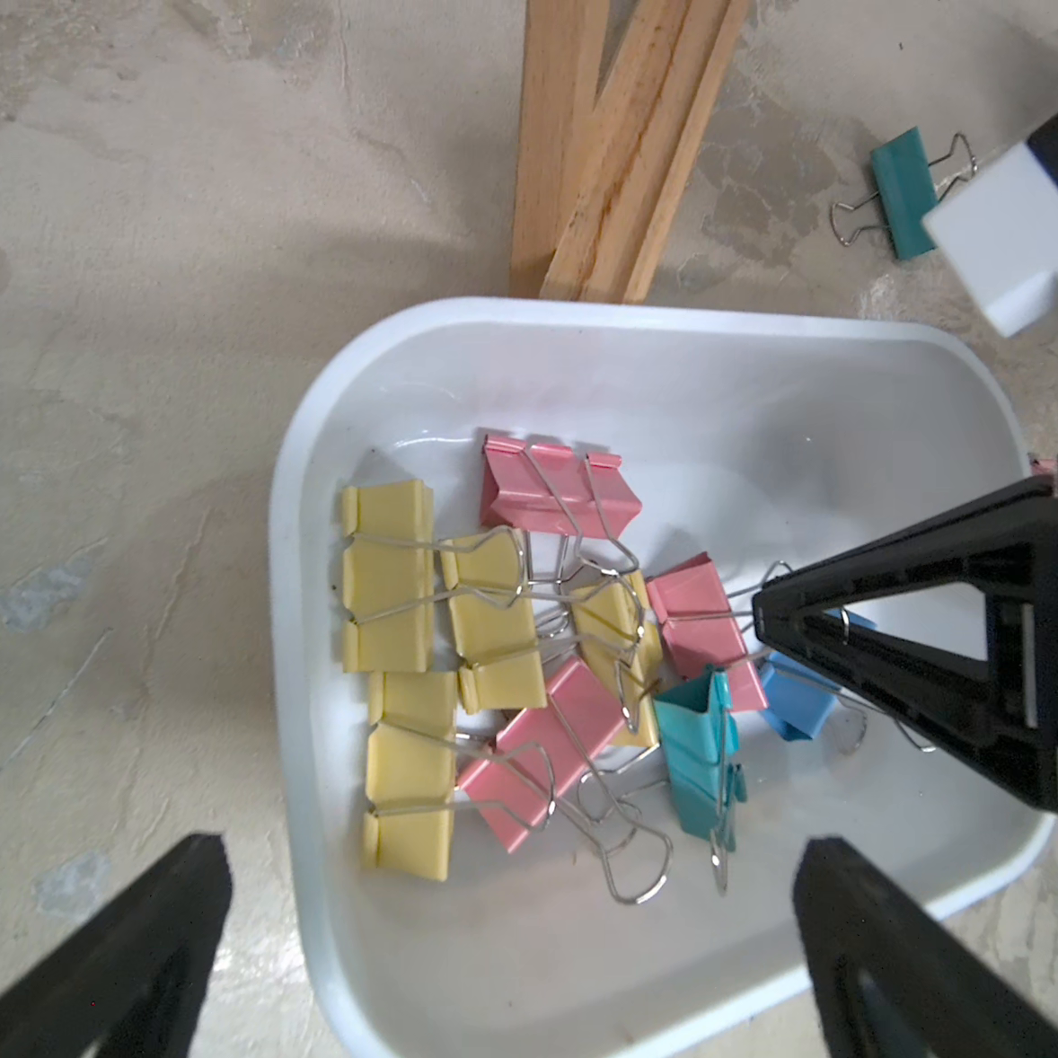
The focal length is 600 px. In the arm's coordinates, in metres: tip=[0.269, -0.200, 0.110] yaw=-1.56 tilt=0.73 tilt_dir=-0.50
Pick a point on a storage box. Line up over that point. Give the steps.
Storage box: pixel (618, 356)
Spot straight below the gripper: (408, 764)
Gap right in the picture ≈ 0.048 m
Gap up in the picture ≈ 0.103 m
Picture right, in the arm's axes = (cos(yaw), sin(yaw)) = (cos(-1.56), sin(-1.56)) = (0.011, -1.000)
Picture up, in the arm's axes = (-sin(yaw), cos(yaw)) = (1.000, 0.011)
Move = gap right × picture right + gap up × picture up = 0.048 × (0.011, -1.000) + 0.103 × (1.000, 0.011) = (0.104, -0.047) m
New position = tip + move = (0.269, -0.200) + (0.104, -0.047) = (0.373, -0.247) m
Distance to move = √(0.104² + (-0.047)²) = 0.114 m
Lined up before moving (within 0.02 m)? 0.114 ≥ 0.02, so no
